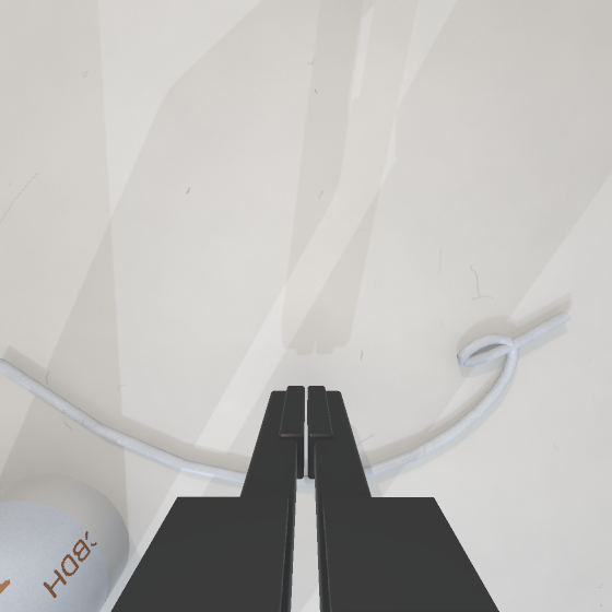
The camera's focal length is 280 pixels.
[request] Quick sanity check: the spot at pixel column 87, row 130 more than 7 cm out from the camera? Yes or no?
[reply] yes
